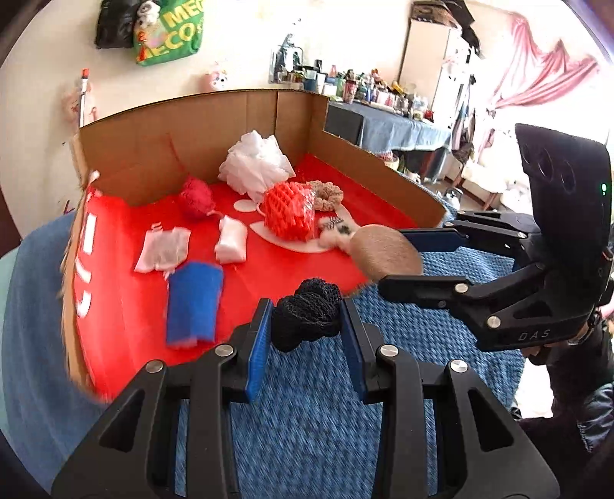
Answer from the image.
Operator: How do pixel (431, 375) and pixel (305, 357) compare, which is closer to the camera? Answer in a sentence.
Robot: Pixel (431, 375) is nearer.
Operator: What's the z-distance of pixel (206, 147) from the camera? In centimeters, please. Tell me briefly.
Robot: Roughly 28.7 centimetres.
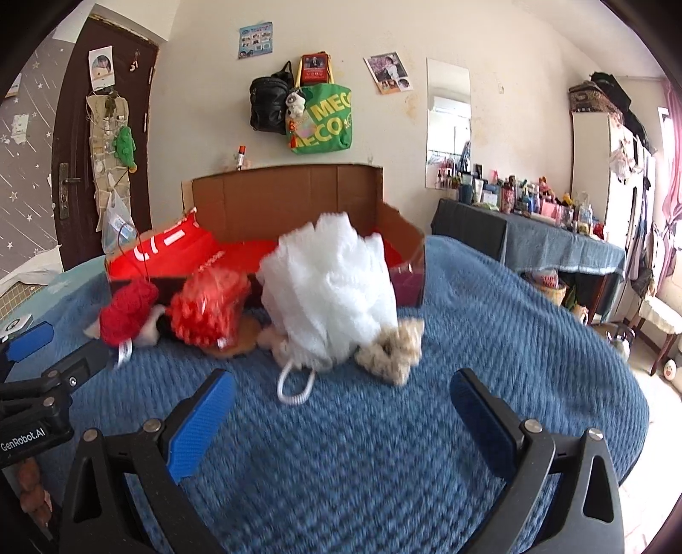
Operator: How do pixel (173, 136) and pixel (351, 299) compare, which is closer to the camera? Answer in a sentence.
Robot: Pixel (351, 299) is nearer.
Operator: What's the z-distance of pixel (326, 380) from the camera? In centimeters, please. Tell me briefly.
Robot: Roughly 16.2 centimetres.
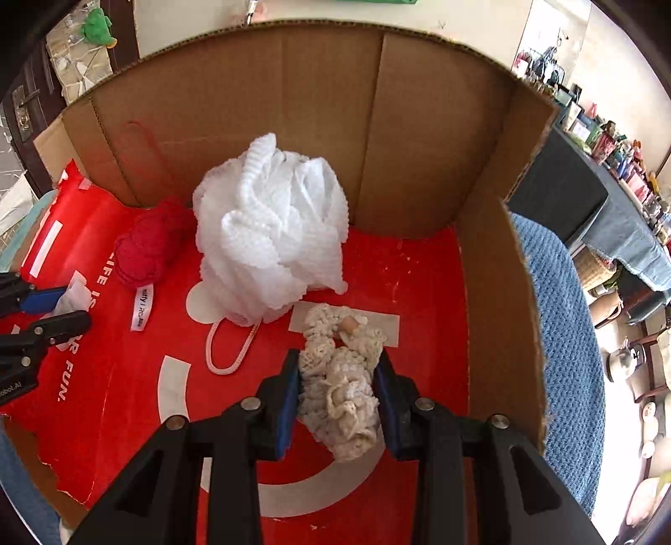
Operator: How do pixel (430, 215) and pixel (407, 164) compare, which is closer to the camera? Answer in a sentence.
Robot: Pixel (407, 164) is nearer.
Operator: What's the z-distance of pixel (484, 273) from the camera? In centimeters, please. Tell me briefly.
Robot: Roughly 11.5 centimetres.
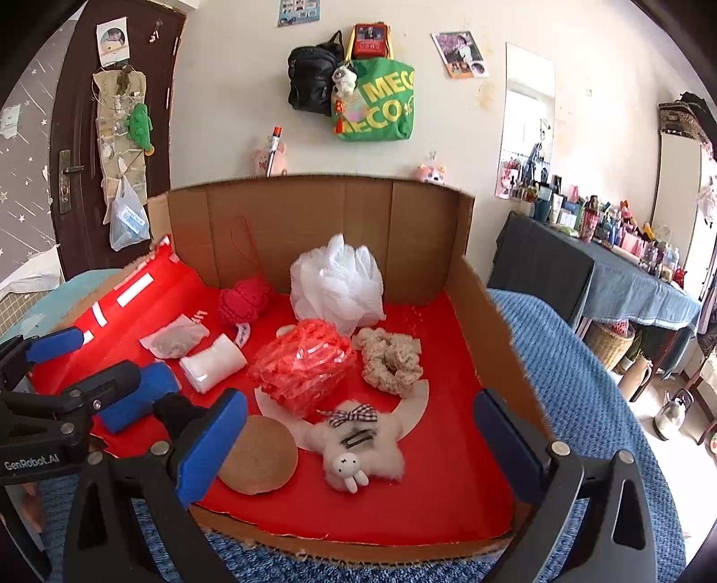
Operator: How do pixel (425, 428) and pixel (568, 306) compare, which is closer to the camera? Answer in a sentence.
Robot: Pixel (425, 428) is nearer.
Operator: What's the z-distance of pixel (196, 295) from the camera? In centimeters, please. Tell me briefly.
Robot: Roughly 29.9 centimetres.
